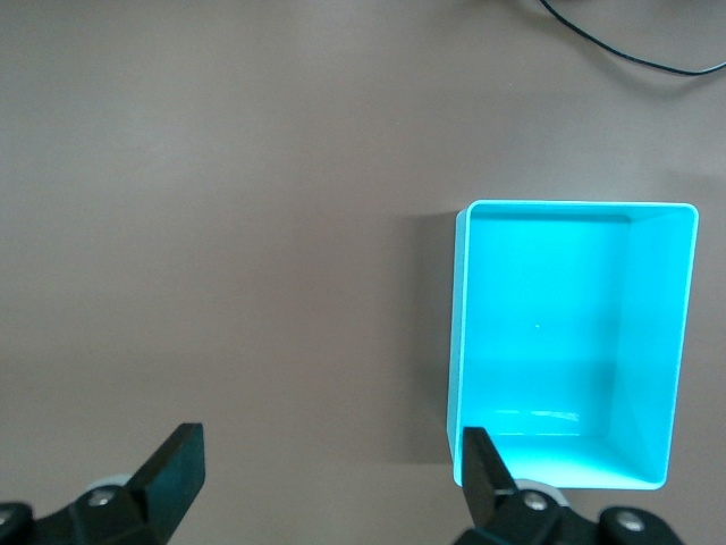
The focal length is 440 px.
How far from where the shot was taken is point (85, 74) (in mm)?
528

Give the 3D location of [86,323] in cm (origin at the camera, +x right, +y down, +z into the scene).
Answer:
(-36.6, 6.4, 57.2)

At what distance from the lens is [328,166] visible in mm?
543

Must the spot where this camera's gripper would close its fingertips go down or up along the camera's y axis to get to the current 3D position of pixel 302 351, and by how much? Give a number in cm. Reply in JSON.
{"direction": "down", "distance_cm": 4.1}

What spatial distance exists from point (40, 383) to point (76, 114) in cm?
35.6

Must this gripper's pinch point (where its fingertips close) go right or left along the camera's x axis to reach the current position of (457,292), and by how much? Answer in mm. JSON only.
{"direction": "right", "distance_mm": 119}

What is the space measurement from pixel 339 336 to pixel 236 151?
0.267m

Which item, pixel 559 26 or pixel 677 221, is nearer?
pixel 677 221

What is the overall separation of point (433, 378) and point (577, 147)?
1.130 ft

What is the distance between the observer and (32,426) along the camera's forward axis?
1.943 ft

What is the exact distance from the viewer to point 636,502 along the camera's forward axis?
23.84 inches

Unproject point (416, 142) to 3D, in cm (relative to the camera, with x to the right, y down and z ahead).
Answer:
(6.3, -16.2, 53.9)

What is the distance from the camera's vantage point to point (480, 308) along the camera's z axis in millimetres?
568

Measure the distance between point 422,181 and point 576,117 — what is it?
0.203m

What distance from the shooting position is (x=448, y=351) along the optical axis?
22.73 inches

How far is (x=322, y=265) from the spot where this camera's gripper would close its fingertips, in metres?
0.406

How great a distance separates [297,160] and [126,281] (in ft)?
0.889

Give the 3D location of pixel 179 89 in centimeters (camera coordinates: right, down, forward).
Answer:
(-22.6, -22.5, 53.0)

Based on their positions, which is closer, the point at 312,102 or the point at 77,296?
the point at 312,102

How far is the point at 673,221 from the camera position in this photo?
1.581ft

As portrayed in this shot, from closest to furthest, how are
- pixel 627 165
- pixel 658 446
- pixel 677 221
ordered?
pixel 677 221 → pixel 658 446 → pixel 627 165

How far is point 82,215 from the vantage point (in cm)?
55.2

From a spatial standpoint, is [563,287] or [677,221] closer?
[677,221]

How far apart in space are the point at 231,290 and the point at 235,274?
21 mm

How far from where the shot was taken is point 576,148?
539 mm

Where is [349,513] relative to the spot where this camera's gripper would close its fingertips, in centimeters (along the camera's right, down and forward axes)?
(-1.1, 27.5, 44.6)

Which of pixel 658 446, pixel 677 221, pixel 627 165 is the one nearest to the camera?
pixel 677 221
